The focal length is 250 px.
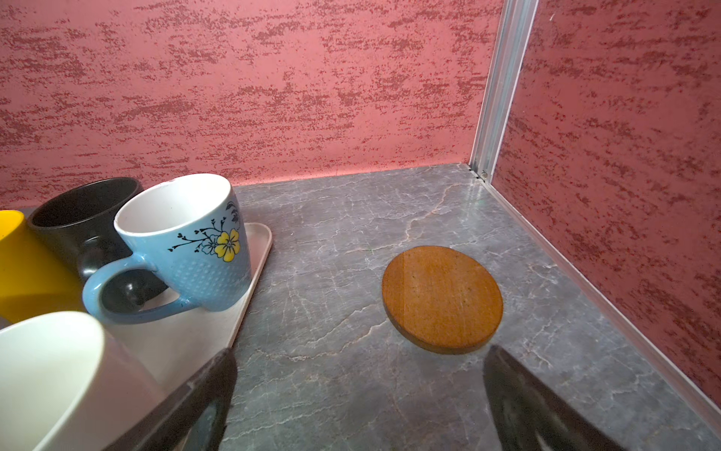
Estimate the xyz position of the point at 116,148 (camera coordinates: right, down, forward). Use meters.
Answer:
(-0.399, -0.109, 0.421)

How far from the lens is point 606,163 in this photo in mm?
277

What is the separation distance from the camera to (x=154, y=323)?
0.239 m

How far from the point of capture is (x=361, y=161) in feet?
1.567

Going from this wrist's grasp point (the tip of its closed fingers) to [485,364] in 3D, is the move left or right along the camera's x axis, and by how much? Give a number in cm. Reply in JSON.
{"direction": "right", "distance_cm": 4.8}

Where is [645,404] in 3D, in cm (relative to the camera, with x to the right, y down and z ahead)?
(19.8, 11.9, 17.3)

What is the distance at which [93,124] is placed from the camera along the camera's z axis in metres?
0.396

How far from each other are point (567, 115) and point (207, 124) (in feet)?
1.691

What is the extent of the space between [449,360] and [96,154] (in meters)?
0.593

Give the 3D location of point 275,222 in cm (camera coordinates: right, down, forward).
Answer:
(-11.3, 0.5, 35.5)

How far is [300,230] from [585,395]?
30.4 cm

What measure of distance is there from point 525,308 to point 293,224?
27.8 cm

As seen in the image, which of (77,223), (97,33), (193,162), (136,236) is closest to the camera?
(136,236)

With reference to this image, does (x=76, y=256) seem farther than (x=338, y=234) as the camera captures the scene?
No

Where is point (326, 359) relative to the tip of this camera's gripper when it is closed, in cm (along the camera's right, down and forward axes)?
(-2.4, 5.8, 11.5)

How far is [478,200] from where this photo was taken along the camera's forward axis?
365 mm

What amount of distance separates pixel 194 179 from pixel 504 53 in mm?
454

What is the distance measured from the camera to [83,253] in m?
0.201

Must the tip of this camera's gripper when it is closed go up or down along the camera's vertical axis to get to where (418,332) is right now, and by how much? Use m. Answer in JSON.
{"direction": "down", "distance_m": 0.038}

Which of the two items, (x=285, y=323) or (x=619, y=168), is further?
(x=619, y=168)

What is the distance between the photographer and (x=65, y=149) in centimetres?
41.4

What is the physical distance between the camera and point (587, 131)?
0.965 feet

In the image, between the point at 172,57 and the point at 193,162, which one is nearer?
the point at 172,57

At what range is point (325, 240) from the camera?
32.1 centimetres

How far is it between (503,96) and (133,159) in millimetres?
628

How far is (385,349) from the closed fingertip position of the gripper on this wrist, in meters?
0.132

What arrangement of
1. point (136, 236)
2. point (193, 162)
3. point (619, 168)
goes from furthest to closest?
point (193, 162)
point (619, 168)
point (136, 236)
